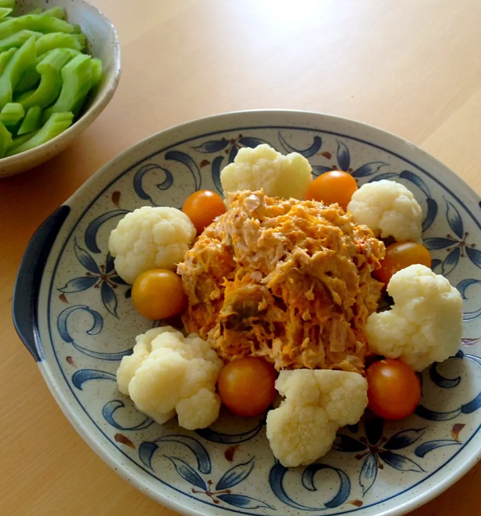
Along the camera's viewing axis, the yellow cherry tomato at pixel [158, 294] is 14.1 in out.
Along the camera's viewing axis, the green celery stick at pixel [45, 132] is 15.8 in out.
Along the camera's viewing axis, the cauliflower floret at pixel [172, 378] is 13.0 in out.
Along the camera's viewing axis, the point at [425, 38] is 20.2 in out.
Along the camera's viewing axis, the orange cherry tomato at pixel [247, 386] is 13.0 in out.
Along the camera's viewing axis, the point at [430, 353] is 13.3 in out.
